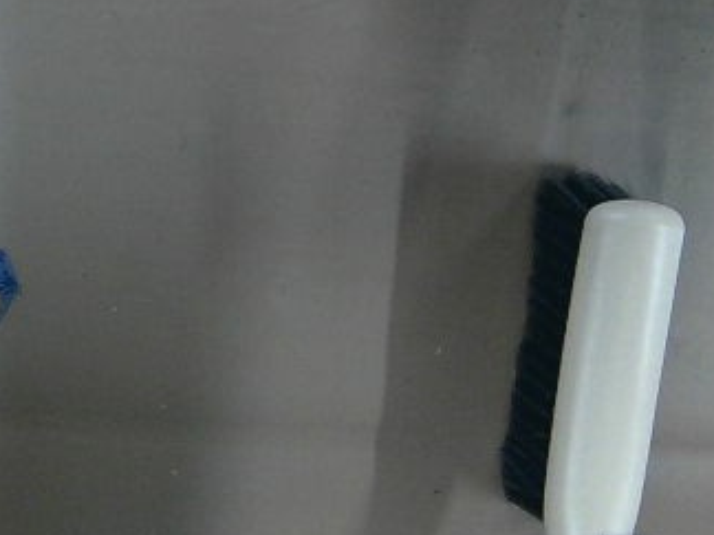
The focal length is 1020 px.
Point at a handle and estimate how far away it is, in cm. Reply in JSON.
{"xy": [629, 258], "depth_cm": 37.4}
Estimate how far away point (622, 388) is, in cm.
38.4
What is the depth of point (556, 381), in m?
0.436
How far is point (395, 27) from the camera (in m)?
0.406
